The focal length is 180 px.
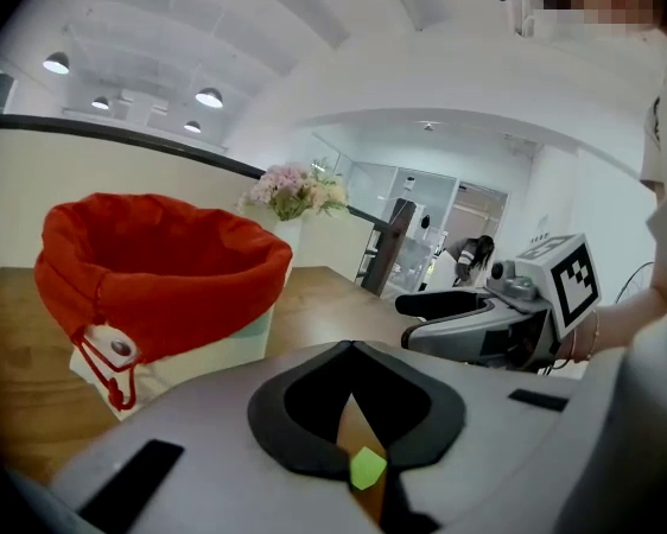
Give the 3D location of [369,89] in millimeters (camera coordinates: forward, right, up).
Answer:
(1448, 368, 1995)

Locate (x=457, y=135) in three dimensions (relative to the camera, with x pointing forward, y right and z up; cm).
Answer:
(227.1, 218.0, 233.0)

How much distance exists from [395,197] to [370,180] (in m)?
0.723

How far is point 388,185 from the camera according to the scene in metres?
3.357

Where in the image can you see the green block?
[367,469]

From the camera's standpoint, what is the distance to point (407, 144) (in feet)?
9.421

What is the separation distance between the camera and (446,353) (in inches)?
3.70

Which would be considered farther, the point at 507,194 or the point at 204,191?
the point at 507,194

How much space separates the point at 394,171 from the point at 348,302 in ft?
11.847

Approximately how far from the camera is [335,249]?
78.2 cm

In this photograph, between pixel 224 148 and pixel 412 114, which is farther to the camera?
pixel 224 148

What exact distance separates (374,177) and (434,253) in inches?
80.95

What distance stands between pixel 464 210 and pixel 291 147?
329.6 cm

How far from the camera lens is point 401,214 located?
1395 millimetres

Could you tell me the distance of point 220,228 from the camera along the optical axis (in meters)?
0.185

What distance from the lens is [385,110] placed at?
4.628 ft

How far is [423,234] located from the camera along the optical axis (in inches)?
118.57

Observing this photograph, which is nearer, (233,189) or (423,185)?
(233,189)
